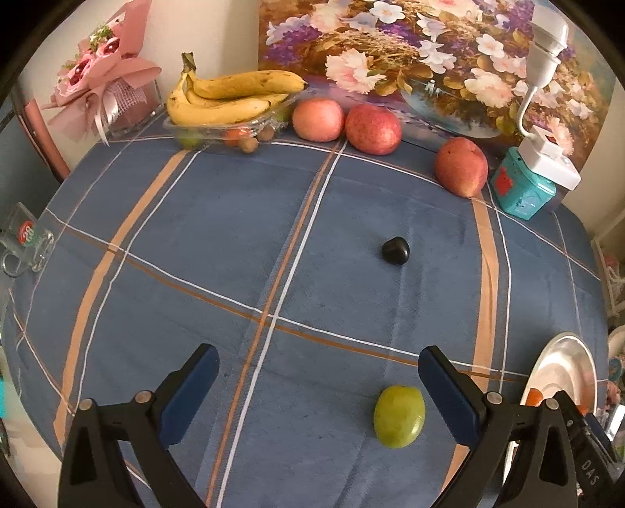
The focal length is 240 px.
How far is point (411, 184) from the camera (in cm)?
27.1
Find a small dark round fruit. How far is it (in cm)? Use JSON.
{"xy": [395, 251], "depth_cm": 21.3}
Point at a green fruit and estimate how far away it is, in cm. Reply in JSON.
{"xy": [400, 406], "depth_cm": 14.3}
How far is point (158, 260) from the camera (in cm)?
21.7
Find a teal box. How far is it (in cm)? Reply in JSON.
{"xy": [515, 201], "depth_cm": 24.7}
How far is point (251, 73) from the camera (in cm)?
22.7
